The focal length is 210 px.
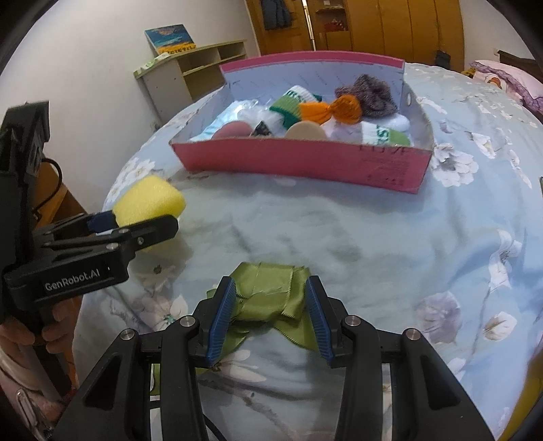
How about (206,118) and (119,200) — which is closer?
(119,200)

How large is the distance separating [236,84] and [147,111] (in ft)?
4.620

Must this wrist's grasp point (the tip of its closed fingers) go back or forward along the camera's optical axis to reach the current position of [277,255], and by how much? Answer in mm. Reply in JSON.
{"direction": "forward", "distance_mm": 26}

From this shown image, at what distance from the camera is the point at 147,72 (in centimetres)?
94.3

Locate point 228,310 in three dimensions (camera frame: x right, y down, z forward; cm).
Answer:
(-2.2, 4.2, 9.9)

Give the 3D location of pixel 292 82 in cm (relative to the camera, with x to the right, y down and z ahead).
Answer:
(3.1, -21.7, 25.7)

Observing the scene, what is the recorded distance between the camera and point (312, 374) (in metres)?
0.101

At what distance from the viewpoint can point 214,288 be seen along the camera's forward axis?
0.493ft

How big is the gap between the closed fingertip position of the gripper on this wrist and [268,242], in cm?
4.2

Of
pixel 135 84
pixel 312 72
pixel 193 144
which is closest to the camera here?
pixel 193 144

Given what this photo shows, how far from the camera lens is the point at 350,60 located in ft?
0.635

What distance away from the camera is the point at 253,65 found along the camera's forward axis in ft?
0.799

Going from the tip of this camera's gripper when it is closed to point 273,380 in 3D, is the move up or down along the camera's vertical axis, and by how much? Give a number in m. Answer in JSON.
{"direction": "down", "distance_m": 0.051}

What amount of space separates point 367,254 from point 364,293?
0.095ft

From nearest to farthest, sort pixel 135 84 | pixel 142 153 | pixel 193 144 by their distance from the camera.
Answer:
pixel 193 144, pixel 142 153, pixel 135 84

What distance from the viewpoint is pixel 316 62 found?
0.214 m

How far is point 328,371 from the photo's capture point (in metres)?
0.101

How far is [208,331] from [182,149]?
0.213 m

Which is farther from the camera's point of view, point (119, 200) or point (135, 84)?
point (135, 84)

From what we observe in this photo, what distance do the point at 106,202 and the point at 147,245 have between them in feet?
0.904

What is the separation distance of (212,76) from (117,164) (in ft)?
4.314

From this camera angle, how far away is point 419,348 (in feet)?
0.179

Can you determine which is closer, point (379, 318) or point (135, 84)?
point (379, 318)

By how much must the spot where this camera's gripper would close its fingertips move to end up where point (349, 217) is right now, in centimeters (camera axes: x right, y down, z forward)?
(6.0, -4.5, 3.0)

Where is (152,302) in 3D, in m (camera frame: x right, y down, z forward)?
(-0.095, 0.059, 0.140)

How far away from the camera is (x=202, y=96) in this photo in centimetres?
165.1

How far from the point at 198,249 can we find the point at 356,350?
5.91 inches
